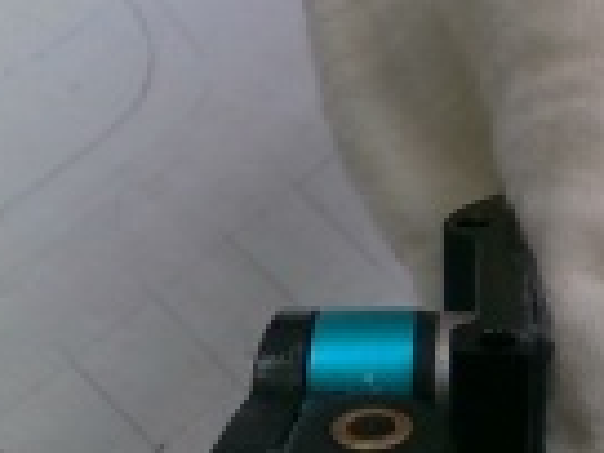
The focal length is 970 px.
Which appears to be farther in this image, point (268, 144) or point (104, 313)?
point (268, 144)

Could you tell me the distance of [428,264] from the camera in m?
0.12

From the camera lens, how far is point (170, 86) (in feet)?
0.73

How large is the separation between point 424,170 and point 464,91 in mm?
14

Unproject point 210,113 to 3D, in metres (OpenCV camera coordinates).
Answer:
(-0.019, -0.025, 0.222)

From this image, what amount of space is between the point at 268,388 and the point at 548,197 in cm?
3.2

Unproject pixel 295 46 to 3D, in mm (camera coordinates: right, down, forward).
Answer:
(0, -43, 233)

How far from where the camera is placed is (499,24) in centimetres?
9.7

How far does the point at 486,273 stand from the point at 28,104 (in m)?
0.15

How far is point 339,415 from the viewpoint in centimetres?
7.2

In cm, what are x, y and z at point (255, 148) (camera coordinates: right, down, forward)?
(-0.9, -1.7, 21.9)

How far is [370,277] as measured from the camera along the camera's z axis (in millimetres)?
209

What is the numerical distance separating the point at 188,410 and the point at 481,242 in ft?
0.36

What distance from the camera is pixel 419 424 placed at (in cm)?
7.0

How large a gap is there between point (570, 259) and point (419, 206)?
3.5 cm

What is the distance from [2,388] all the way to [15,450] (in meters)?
0.01

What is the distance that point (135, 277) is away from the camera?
0.662 feet

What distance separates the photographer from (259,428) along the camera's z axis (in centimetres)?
8.0

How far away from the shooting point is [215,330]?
0.654ft
